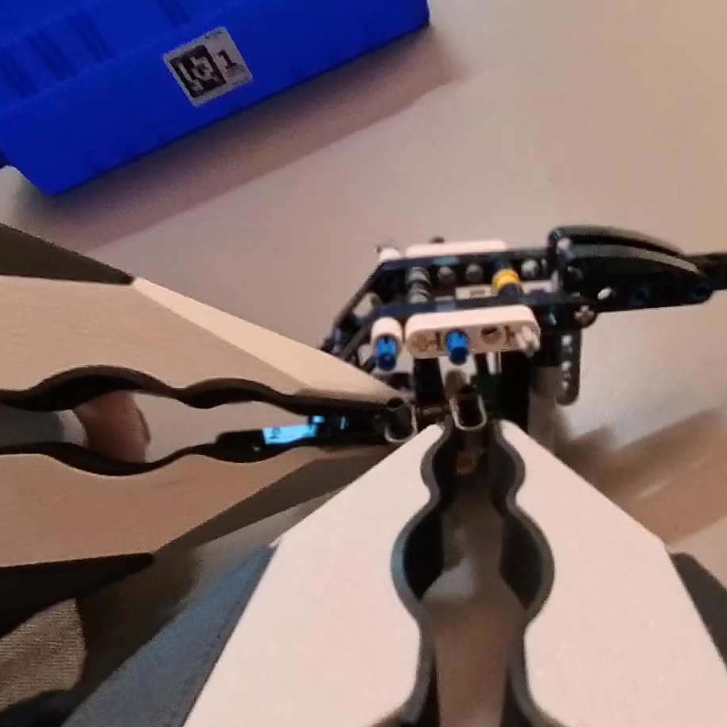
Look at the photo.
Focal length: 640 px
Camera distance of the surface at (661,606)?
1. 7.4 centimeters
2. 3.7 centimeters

1. 7.4 centimeters

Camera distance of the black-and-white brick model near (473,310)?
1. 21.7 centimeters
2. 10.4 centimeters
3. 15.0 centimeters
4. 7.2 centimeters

3. 15.0 centimeters

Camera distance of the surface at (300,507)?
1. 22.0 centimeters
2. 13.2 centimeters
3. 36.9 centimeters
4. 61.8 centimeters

1. 22.0 centimeters

